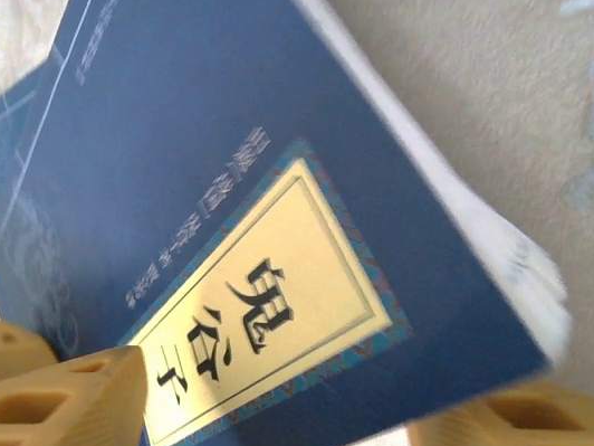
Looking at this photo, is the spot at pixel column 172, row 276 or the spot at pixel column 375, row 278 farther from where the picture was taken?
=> spot at pixel column 172, row 276
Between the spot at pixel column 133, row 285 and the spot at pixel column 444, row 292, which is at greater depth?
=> spot at pixel column 133, row 285
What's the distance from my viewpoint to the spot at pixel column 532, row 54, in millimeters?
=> 77
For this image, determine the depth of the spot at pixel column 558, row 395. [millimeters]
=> 73
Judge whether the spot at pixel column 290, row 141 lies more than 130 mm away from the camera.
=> No.
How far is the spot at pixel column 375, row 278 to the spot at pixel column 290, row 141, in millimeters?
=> 27
